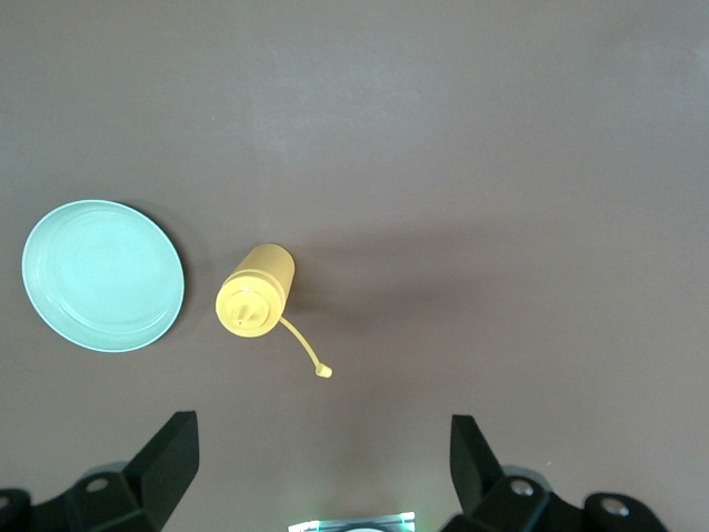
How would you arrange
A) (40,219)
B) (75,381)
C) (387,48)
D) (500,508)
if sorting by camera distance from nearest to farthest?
(500,508)
(387,48)
(40,219)
(75,381)

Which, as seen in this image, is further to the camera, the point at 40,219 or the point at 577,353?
the point at 577,353

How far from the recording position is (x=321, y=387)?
24.07 inches

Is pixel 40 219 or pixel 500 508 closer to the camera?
pixel 500 508

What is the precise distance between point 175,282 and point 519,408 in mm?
516

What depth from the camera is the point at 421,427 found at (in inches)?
24.91

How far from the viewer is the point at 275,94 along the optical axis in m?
0.515

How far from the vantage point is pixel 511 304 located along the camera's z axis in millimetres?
589

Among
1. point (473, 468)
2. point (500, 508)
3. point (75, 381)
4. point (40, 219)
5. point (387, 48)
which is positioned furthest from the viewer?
point (75, 381)

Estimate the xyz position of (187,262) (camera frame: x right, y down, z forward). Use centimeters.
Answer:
(-21.9, -0.4, 56.3)

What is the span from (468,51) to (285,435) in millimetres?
572

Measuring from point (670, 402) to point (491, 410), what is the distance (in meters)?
0.272

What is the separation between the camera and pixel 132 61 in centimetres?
50.2

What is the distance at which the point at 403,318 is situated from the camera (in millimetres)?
589

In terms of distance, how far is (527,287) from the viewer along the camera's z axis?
583mm

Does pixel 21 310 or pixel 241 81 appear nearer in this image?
pixel 241 81

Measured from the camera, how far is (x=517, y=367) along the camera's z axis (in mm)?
613

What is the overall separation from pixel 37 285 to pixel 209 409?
27.5cm

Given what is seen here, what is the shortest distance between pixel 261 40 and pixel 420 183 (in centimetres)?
25.4

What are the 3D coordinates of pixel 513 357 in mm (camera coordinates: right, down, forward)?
(227, 130, 608)

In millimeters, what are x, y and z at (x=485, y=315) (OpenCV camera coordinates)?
(180, 69, 591)

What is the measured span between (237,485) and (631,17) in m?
0.821

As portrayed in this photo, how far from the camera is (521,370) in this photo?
61.4cm
